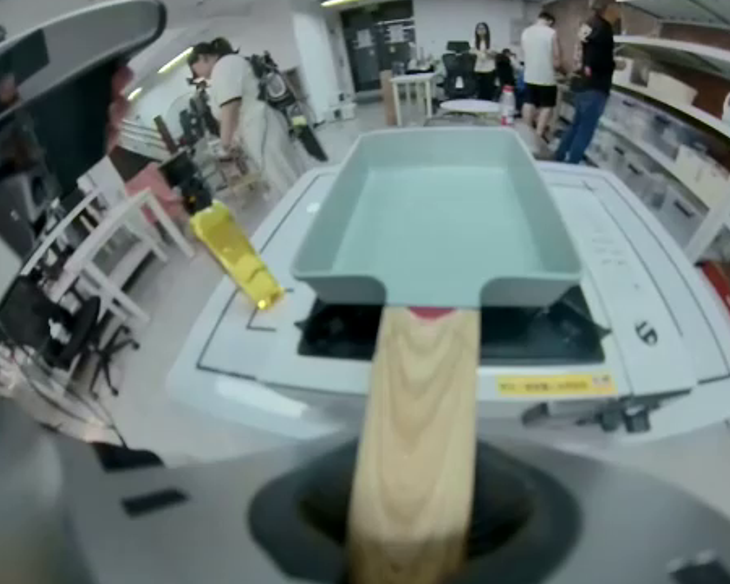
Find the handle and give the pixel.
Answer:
[414,451]

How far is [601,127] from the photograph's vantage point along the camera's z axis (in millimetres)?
1535

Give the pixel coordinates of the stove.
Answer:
[549,334]

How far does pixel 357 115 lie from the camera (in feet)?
15.100

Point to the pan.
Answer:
(435,224)

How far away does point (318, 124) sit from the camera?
4924 millimetres

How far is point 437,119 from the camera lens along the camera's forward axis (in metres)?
1.121
